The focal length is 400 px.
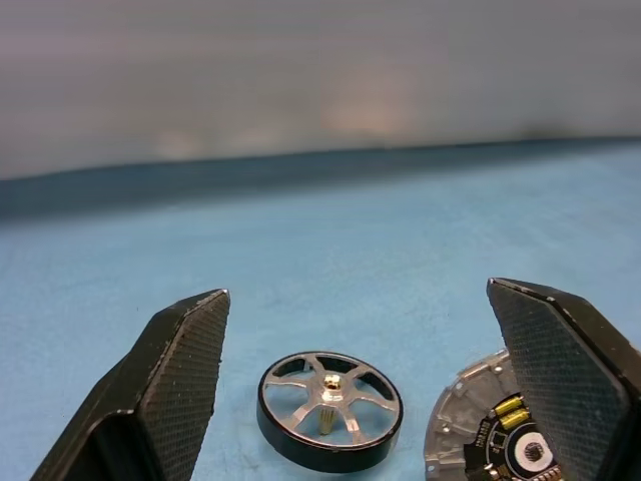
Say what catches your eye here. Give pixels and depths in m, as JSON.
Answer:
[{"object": "spoked rotor", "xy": [330, 411], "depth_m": 0.224}]

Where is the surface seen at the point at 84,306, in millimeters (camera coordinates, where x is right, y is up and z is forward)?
(-196, -51, 323)

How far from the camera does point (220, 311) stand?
102mm

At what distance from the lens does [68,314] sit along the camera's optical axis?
31.5cm

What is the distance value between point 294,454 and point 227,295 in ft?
0.46

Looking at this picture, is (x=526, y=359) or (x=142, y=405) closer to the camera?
(x=142, y=405)

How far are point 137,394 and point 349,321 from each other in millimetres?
271

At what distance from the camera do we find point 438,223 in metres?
0.47

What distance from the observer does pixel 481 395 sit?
0.540 feet

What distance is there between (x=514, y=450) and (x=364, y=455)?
7.7cm

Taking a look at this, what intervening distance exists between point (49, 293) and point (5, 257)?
84mm

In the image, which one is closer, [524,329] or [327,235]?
[524,329]

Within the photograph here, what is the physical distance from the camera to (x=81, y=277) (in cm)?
35.2

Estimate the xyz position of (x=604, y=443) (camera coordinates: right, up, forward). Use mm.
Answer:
(47, -33, 64)

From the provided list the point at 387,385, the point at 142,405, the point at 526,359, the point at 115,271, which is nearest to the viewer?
the point at 142,405

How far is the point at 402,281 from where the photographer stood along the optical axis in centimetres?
37.5

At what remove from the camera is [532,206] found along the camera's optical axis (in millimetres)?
518

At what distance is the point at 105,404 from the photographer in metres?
0.06
